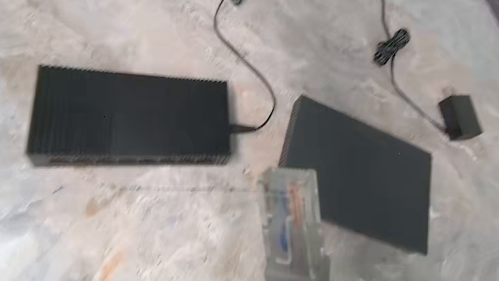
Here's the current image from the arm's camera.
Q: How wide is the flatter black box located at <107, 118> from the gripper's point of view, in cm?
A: My estimate is 6.8 centimeters.
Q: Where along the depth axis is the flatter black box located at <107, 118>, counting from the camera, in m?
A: Estimated at 0.266 meters.
